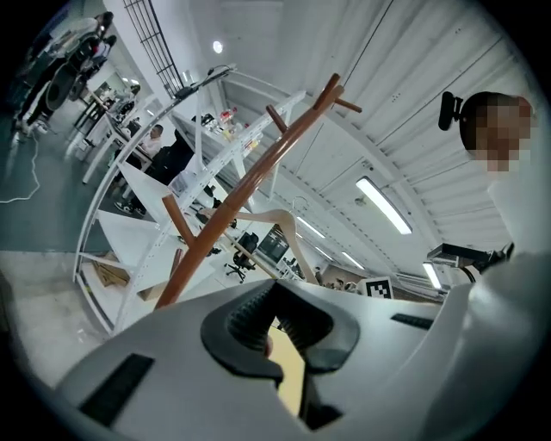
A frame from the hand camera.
<question>Depth reading at the rack at pixel [250, 185]? Measure in cm. Use a full sentence.</question>
<answer>The picture puts the rack at pixel [250, 185] at a depth of 21.7 centimeters.</answer>
<question>How far apart, point to point, are the rack at pixel [250, 185] and the surface at [346, 141]? Measure in cm. Use a full sentence.</question>
<answer>The rack at pixel [250, 185] and the surface at [346, 141] sit about 192.4 centimeters from each other.</answer>
<question>farther from camera: the surface at [380, 176] than the surface at [206, 306]? (Y/N)</question>
<answer>Y.</answer>
<question>If you measured straight from the surface at [283, 115] to the surface at [380, 176] with a ruler, what would you get? Measure in cm. Use a full sentence.</question>
<answer>A string stretched from the surface at [283, 115] to the surface at [380, 176] would measure 172.8 centimeters.</answer>
<question>Compute the norm of the vector from the surface at [231, 215] to the surface at [198, 295]. Measure in cm. Use a full sentence.</question>
<answer>Measured point to point, the surface at [231, 215] and the surface at [198, 295] are 190.2 centimeters apart.</answer>
<question>What's the camera depth reading for the surface at [346, 141]? Measure in cm. Use a full sentence.</question>
<answer>The camera is separated from the surface at [346, 141] by 149.5 centimeters.</answer>
<question>Which object lies further away from the lens, the surface at [322, 195] or the surface at [283, 115]? Use a full sentence.</question>
<answer>Of the surface at [322, 195] and the surface at [283, 115], the more remote from the camera is the surface at [322, 195].</answer>
<question>Checking: how far is the surface at [198, 295] from my camera right now? Measure in cm. Tell me briefly.</question>
<answer>The depth of the surface at [198, 295] is 147.0 centimeters.</answer>
